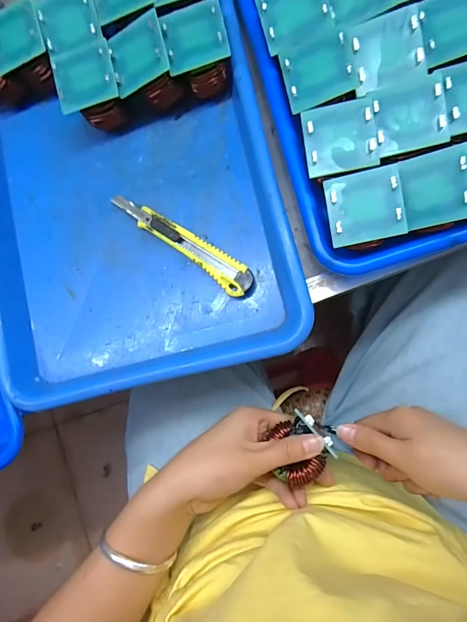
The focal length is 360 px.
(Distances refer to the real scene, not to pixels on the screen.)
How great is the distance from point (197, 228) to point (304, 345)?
0.74 m

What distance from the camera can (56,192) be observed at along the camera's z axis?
338 millimetres

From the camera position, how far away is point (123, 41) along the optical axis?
0.29 metres

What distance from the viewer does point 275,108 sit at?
0.28m

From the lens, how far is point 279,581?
6.86 inches

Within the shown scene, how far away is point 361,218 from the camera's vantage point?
24.1cm

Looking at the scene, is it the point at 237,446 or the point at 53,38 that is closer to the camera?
the point at 237,446

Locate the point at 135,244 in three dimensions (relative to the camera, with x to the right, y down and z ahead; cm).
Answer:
(-8.4, -5.7, 31.9)

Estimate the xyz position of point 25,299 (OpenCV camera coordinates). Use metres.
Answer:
(-0.180, -0.009, 0.322)

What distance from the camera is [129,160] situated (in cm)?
33.0

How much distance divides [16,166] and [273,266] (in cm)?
25.5

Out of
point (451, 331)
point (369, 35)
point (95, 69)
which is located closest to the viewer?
point (369, 35)

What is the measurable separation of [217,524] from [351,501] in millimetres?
110

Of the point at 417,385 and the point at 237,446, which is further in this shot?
the point at 417,385

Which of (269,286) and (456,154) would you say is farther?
(269,286)

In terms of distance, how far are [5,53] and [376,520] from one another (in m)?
0.47

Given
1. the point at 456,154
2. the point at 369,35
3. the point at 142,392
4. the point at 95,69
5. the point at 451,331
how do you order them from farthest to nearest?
the point at 142,392 > the point at 451,331 > the point at 95,69 > the point at 369,35 > the point at 456,154

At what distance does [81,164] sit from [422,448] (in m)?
0.36

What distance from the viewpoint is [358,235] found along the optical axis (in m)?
0.24

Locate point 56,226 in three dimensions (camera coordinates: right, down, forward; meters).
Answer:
(-0.157, -0.075, 0.334)

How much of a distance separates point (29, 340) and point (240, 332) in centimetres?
18.1

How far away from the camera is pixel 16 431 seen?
287 millimetres

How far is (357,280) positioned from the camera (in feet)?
0.93
